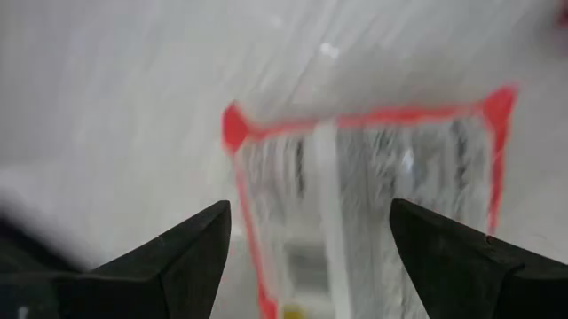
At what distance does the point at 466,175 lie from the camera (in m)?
0.109

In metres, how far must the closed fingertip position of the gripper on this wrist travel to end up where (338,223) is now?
0.015

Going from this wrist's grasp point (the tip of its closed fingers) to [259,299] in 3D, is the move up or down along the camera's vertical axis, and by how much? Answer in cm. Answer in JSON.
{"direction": "down", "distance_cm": 6.4}

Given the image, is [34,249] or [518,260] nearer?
[518,260]

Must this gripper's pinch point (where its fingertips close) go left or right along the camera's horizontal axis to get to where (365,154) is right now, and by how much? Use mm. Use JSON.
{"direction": "right", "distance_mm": 21}

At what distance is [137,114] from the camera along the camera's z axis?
165mm

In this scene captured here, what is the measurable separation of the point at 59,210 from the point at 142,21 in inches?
5.66

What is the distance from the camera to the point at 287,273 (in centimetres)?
13.7

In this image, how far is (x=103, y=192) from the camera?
0.186 meters

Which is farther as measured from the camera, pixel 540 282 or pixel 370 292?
pixel 370 292

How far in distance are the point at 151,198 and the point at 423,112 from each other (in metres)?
0.162

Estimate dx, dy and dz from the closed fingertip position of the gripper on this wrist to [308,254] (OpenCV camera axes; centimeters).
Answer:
(0.0, 2.3, 2.0)

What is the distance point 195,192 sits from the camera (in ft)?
0.560

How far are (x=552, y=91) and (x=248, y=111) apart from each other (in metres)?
0.135

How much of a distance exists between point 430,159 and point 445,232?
0.041m

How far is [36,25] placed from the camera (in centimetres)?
16.3

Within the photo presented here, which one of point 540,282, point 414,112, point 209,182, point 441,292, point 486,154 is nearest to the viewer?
point 540,282

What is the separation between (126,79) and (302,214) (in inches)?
4.88

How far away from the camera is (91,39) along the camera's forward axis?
15.8cm

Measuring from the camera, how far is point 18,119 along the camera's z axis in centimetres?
18.4

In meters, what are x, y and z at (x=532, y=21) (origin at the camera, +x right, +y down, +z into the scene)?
(0.099, -0.057, 0.115)

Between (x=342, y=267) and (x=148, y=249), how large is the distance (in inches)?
3.22

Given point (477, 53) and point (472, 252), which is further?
point (477, 53)

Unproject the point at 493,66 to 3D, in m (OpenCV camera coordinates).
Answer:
(0.088, -0.041, 0.122)

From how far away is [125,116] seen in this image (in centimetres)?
16.7

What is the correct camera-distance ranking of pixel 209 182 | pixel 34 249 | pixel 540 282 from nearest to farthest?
pixel 540 282
pixel 209 182
pixel 34 249

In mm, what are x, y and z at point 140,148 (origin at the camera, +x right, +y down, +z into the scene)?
(-87, -8, 170)
